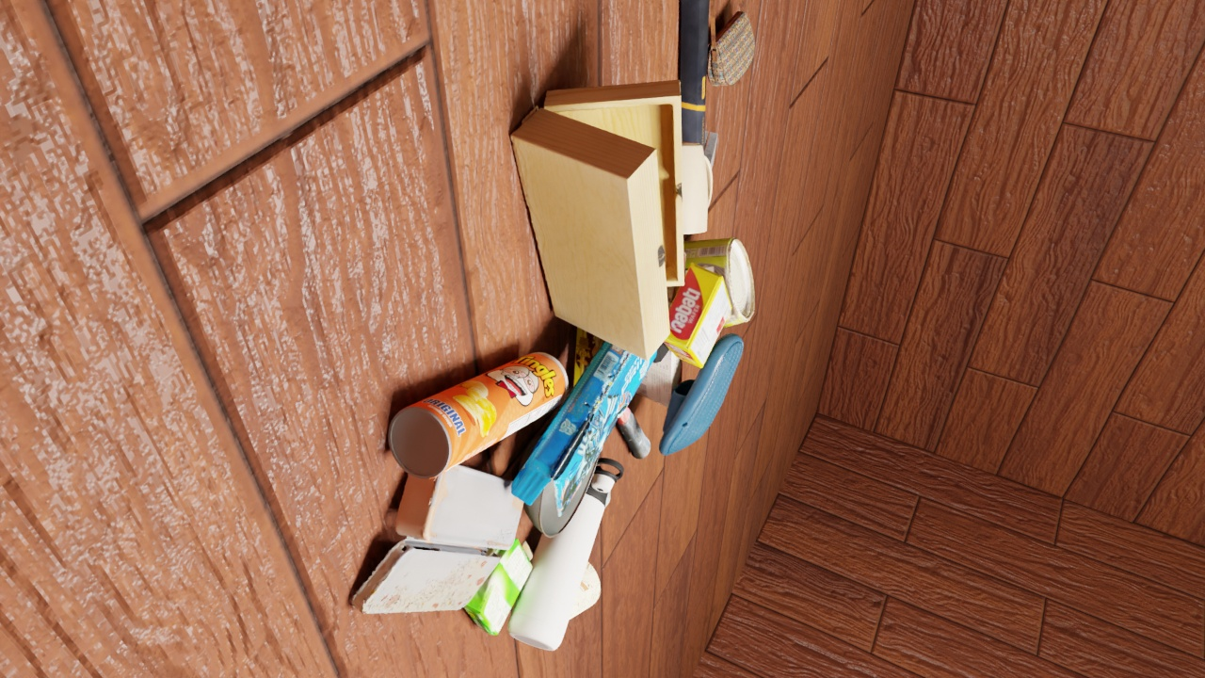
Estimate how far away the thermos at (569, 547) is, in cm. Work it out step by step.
Opposite edges: (603, 458), (531, 646)
Actual span across the line of sight ≈ 25.0 cm
Span in the image = √((603 - 531)² + (646 - 458)²) = 201 px
Focal length ≈ 860 px
Distance = focal length × actual span / span in the image = 860 × 25.0 / 201 = 107.0 cm
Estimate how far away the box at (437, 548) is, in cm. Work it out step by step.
Opposite edges: (465, 466), (397, 613)
Actual span across the line of sight ≈ 15.9 cm
Span in the image = √((465 - 397)² + (613 - 466)²) = 162 px
Distance = focal length × actual span / span in the image = 860 × 15.9 / 162 = 84.4 cm
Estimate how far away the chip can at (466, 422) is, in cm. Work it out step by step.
Opposite edges: (392, 455), (563, 365)
Actual span across the line of sight ≈ 17.8 cm
Span in the image = √((563 - 392)² + (455 - 365)²) = 193 px
Distance = focal length × actual span / span in the image = 860 × 17.8 / 193 = 79.3 cm
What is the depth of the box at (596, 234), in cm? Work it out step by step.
Opposite edges: (635, 83), (641, 356)
Actual span across the line of sight ≈ 26.4 cm
Span in the image = √((641 - 635)² + (356 - 83)²) = 273 px
Distance = focal length × actual span / span in the image = 860 × 26.4 / 273 = 83.2 cm
